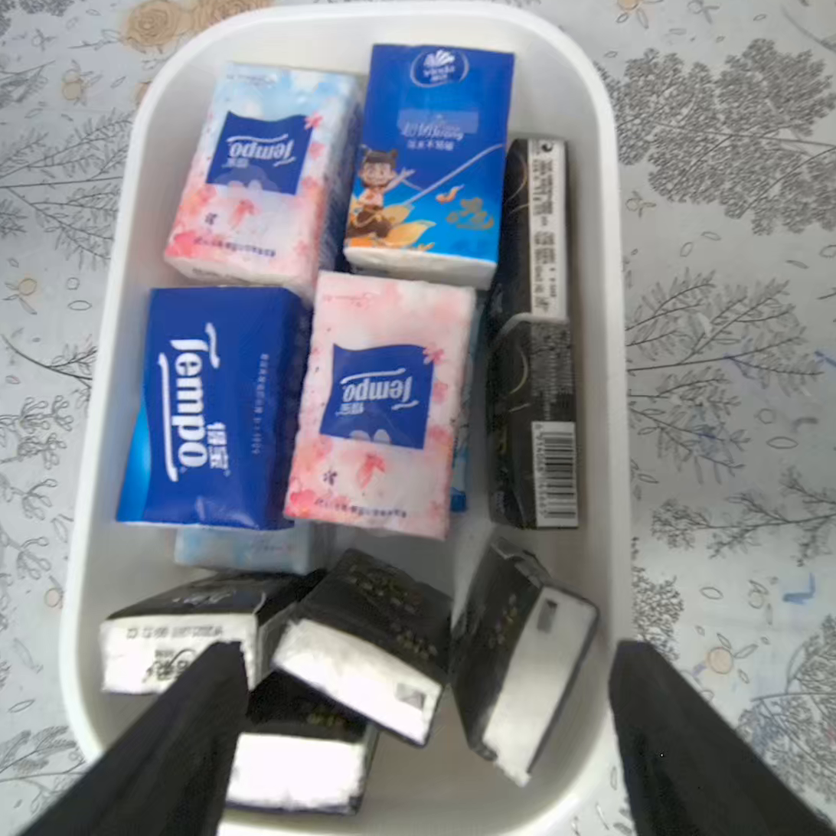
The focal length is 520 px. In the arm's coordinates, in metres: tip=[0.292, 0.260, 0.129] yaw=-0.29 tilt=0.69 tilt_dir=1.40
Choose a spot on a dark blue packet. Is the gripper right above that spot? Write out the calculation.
Dark blue packet: at (223, 336)
Going straight down, the gripper lands at: (455, 583)
Gap right in the image ≈ -0.072 m
Gap up in the image ≈ 0.076 m
Image right, in the arm's axes = (cos(yaw), sin(yaw)) = (cos(-0.29), sin(-0.29)) = (0.958, -0.286)
Image up, in the arm's axes = (-sin(yaw), cos(yaw)) = (0.286, 0.958)
Move = gap right × image right + gap up × image up = -0.072 × (0.958, -0.286) + 0.076 × (0.286, 0.958) = (-0.047, 0.093) m
New position = tip + move = (0.292, 0.260) + (-0.047, 0.093) = (0.245, 0.353) m
Length of the move = √((-0.047)² + 0.093²) = 0.104 m
Lined up (within 0.02 m)? 0.104 ≥ 0.02, so no
